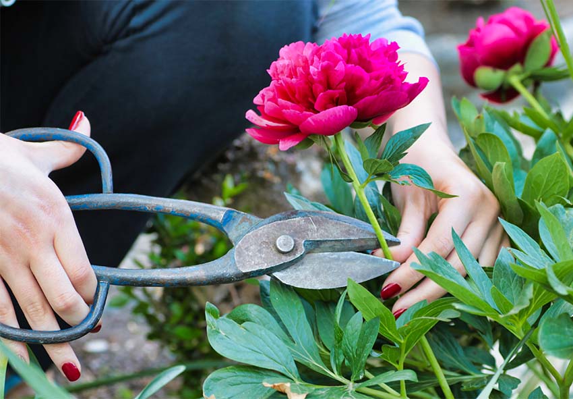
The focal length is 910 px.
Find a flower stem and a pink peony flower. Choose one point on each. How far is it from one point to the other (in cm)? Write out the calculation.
Flower stem: pixel (361, 195), depth ~ 66.0 cm
Pink peony flower: pixel (330, 89), depth ~ 63.4 cm
Difference across the image ~ 7.7 cm
Depth difference = 66.0 - 63.4 = 2.6 cm
Distance = sqrt(difference across the image**2 + depth difference**2) = sqrt(7.7**2 + 2.6**2) = 8.1 cm
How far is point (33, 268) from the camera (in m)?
0.683
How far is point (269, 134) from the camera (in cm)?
65.1
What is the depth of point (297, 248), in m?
0.719
